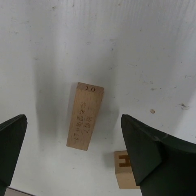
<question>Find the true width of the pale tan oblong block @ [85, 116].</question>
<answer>2.4 cm.</answer>
